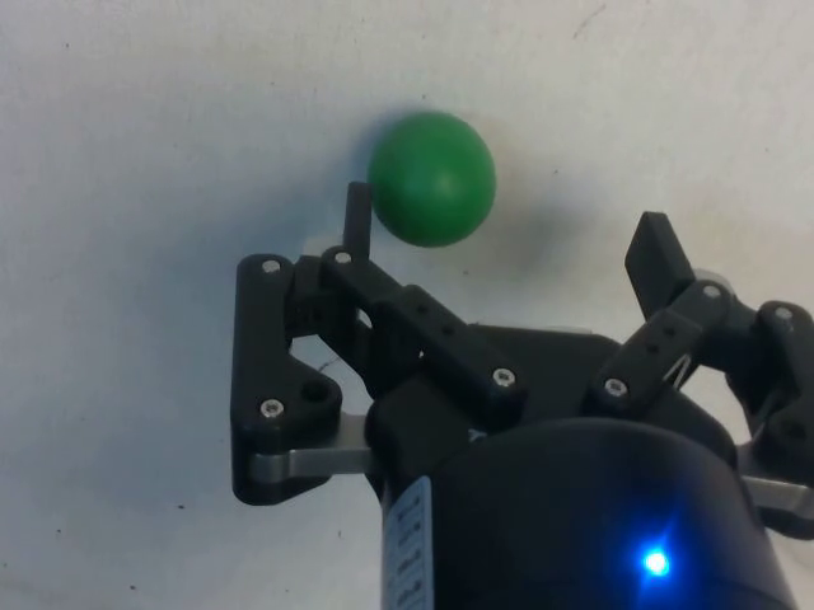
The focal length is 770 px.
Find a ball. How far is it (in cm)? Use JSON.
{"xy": [433, 178], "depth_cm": 22.9}
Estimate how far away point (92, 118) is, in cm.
26.2
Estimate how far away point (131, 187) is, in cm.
27.9
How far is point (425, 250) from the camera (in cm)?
29.7
